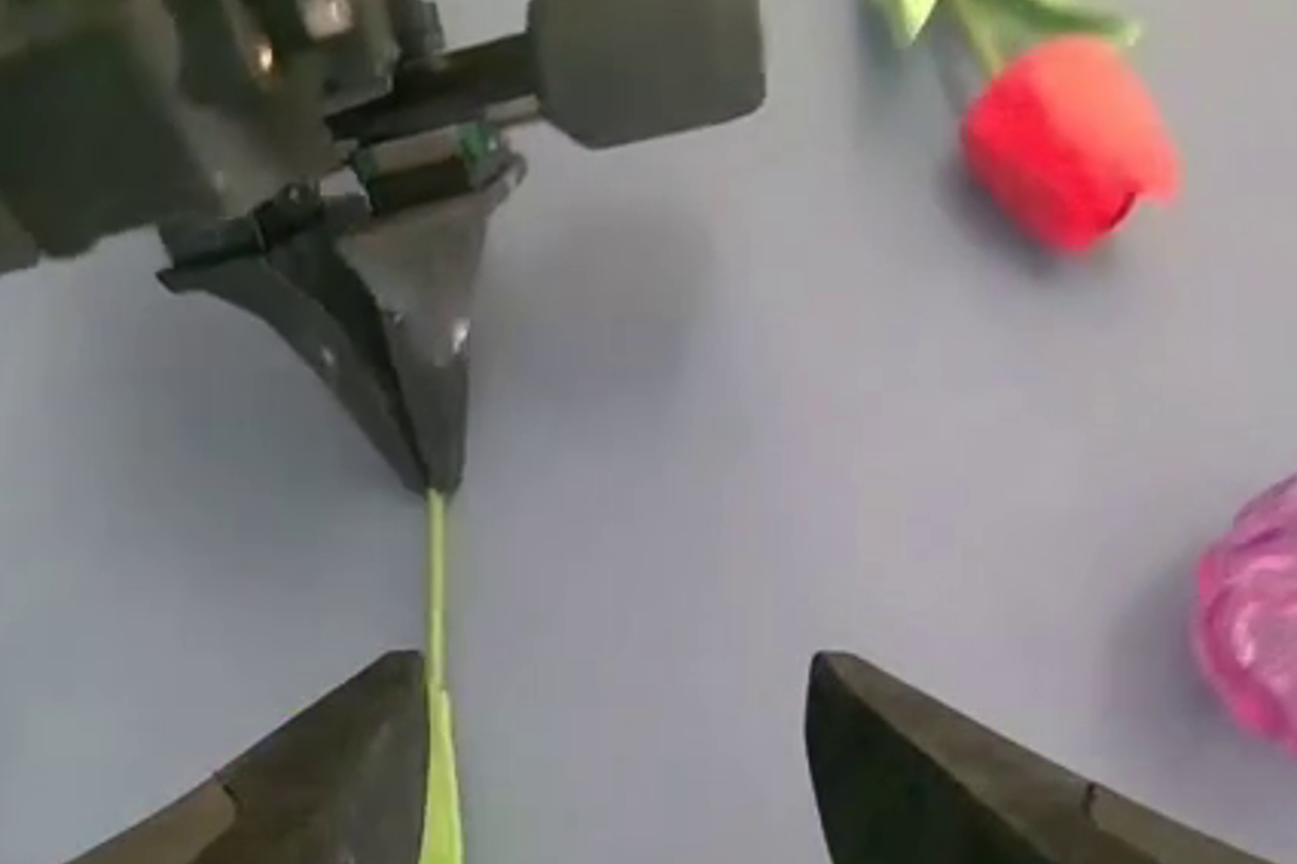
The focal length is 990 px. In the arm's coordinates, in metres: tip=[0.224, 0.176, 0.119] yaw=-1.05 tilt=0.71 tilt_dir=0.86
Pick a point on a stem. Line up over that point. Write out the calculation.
Stem: pixel (987, 38)
Going straight down, the gripper lands at: (726, 773)
Gap right in the picture ≈ 0.077 m
Gap up in the picture ≈ 0.182 m
Picture right, in the arm's axes = (cos(yaw), sin(yaw)) = (cos(-1.05), sin(-1.05)) = (0.498, -0.867)
Picture up, in the arm's axes = (-sin(yaw), cos(yaw)) = (0.867, 0.498)
Move = gap right × picture right + gap up × picture up = 0.077 × (0.498, -0.867) + 0.182 × (0.867, 0.498) = (0.196, 0.024) m
Goal = tip + move = (0.224, 0.176) + (0.196, 0.024) = (0.420, 0.200) m
Length of the move = √(0.196² + 0.024²) = 0.197 m
Lined up before moving (within 0.02 m)? 0.197 ≥ 0.02, so no
